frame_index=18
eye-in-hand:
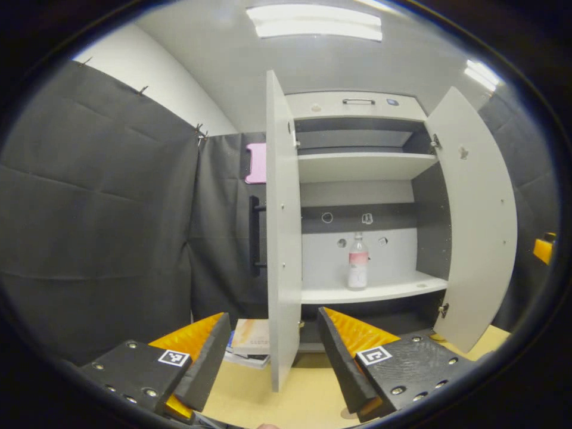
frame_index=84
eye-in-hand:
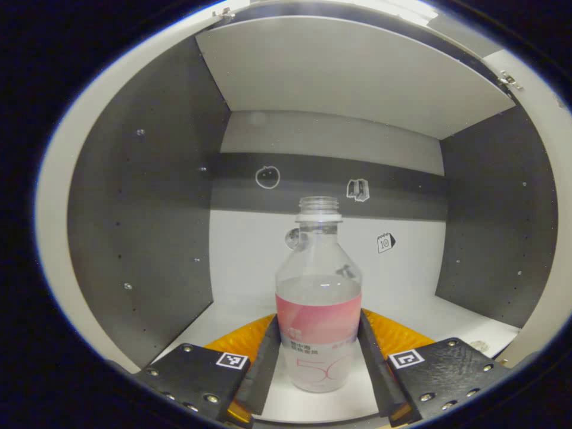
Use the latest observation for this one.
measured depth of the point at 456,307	227 mm.
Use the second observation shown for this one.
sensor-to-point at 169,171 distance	189 mm.
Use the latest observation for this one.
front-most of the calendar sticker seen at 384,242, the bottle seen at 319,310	The bottle.
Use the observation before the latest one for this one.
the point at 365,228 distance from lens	749 mm.
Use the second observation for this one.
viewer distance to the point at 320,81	239 mm.
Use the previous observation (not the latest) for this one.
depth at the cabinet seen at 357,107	532 mm.
